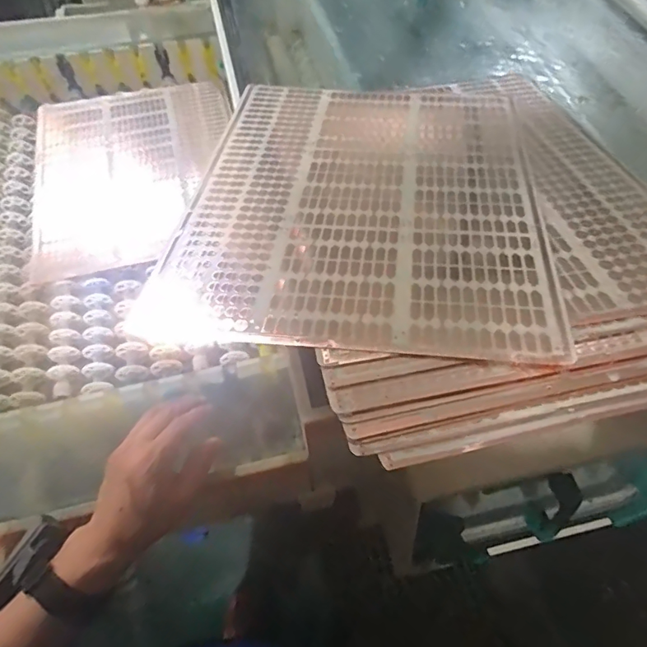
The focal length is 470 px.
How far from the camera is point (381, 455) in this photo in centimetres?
30.5

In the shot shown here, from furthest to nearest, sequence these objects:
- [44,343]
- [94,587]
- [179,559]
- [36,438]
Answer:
1. [179,559]
2. [44,343]
3. [36,438]
4. [94,587]

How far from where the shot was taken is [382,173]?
48.4 cm

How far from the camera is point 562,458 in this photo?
527mm

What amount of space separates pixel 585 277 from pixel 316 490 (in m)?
0.440

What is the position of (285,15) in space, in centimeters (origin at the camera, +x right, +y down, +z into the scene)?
(-7.1, -57.3, 86.5)

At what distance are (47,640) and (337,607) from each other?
1.131 metres

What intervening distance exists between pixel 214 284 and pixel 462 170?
277 mm

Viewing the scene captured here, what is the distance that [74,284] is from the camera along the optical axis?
2.180ft

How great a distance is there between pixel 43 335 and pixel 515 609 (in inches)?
52.15

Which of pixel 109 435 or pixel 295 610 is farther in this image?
pixel 295 610

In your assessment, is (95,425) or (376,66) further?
(376,66)

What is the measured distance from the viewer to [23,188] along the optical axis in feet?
2.530

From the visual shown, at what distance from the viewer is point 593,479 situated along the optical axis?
29.64 inches

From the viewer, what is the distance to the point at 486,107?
562 mm

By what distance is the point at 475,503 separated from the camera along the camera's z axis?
29.57 inches

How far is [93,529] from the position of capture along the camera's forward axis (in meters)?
0.417

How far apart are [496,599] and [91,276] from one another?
52.29 inches

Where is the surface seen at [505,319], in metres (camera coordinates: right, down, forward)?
(0.138, -0.003, 0.353)

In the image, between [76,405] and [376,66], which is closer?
[76,405]

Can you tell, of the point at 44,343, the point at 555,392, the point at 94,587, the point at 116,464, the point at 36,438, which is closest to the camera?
the point at 555,392

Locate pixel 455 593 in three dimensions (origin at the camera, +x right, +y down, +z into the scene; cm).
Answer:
(38.8, 79.2, 136.7)

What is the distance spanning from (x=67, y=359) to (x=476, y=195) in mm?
551
